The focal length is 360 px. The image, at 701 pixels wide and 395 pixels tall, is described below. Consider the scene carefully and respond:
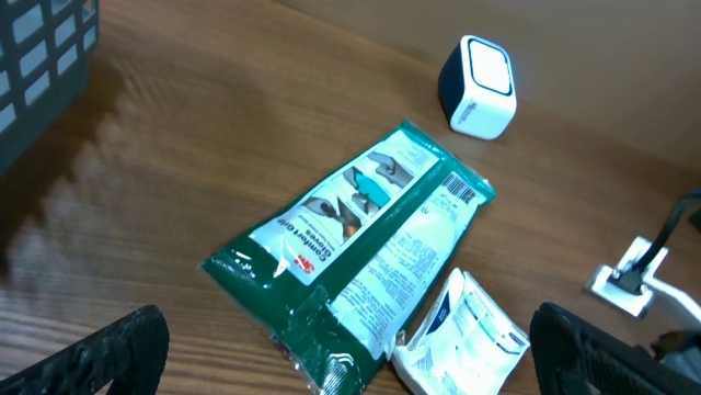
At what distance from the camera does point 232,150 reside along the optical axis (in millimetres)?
323

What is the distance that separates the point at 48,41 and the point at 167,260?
155mm

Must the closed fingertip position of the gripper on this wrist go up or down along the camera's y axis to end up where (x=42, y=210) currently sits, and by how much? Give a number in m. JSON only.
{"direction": "up", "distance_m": 0.026}

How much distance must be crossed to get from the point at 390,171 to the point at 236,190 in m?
0.15

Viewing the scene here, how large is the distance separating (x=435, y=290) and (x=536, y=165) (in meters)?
0.33

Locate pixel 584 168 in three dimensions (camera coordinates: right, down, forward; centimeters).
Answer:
(39.0, -5.0, 58.9)

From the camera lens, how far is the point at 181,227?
25.9 centimetres

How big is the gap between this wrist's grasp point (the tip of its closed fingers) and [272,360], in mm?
159

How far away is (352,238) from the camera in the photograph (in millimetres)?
296

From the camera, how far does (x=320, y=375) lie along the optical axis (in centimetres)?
22.9

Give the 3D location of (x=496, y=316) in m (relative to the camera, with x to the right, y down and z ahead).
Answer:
(0.122, 0.099, 0.296)

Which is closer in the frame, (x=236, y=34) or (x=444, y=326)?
(x=444, y=326)

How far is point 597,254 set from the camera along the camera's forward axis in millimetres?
447

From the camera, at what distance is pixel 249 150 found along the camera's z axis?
33.1 centimetres

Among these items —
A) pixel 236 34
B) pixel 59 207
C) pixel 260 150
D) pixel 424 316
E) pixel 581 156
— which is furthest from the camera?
pixel 581 156

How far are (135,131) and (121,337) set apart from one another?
0.27 m

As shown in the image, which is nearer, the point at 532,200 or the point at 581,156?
the point at 532,200

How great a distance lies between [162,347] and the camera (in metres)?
0.09

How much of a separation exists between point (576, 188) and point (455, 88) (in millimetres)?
247

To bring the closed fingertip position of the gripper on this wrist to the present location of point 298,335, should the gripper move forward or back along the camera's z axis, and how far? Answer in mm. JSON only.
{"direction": "forward", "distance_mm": 141}

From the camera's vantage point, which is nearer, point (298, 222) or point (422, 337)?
point (422, 337)

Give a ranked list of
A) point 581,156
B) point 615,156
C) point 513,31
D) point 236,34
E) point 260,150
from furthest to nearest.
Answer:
point 615,156 > point 581,156 > point 513,31 > point 236,34 > point 260,150

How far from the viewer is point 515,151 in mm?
532

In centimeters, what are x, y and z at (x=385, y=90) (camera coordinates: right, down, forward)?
(4.7, -15.0, 49.4)

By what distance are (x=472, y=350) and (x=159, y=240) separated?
9.51 inches

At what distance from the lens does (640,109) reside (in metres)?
0.67

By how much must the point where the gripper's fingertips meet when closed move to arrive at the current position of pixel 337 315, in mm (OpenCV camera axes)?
(-8, 49, 155)
